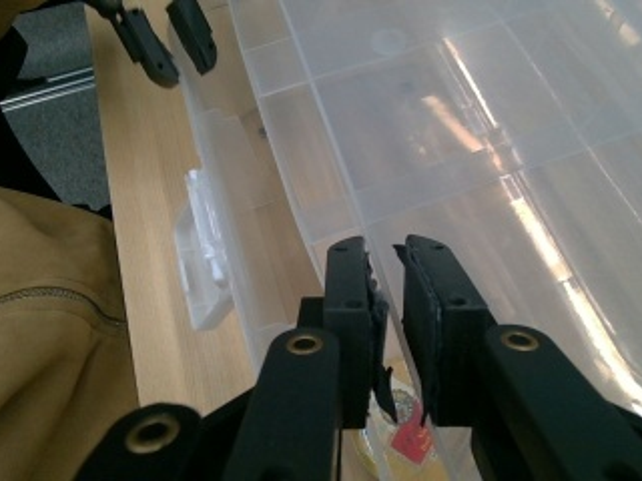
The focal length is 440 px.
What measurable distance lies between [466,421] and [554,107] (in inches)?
8.79

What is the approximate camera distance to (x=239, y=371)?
0.27m

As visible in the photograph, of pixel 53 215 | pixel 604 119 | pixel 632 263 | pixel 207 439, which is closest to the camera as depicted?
pixel 207 439

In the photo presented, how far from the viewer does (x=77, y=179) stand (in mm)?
1075

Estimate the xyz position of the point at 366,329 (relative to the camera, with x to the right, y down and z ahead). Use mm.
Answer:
(8, 16, 77)

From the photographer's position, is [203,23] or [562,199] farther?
[203,23]

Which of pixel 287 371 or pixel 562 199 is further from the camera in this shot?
pixel 562 199

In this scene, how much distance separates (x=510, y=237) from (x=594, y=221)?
4.5cm

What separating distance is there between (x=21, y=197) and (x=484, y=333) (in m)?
0.36

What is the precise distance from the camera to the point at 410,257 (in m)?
0.10

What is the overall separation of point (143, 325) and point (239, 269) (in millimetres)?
135

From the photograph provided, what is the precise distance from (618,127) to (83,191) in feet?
3.61

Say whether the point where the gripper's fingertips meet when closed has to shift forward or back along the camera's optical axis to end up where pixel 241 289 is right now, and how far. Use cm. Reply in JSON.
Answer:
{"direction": "forward", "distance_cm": 7.7}

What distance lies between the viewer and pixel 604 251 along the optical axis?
214 mm

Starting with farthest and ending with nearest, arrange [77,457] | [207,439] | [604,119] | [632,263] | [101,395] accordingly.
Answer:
[101,395] > [77,457] > [604,119] > [632,263] > [207,439]

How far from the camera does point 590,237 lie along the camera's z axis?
0.22 meters

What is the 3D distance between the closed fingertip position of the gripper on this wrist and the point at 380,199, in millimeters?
137

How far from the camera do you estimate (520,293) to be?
8.51 inches

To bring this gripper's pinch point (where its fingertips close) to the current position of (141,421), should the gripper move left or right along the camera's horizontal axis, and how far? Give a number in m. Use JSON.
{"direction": "left", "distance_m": 0.039}

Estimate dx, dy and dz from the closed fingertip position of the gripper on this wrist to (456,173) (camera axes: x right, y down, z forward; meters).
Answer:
(0.060, -0.044, 0.128)

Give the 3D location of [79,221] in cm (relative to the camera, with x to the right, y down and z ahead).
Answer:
(-18.1, -1.4, 33.9)

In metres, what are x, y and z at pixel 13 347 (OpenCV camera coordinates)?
(-0.164, 0.057, 0.242)

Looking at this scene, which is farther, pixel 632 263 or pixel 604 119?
pixel 604 119

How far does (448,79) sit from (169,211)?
0.711 feet

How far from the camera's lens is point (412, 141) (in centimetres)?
24.9

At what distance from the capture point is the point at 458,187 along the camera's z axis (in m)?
0.24

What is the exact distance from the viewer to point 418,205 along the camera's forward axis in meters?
0.24
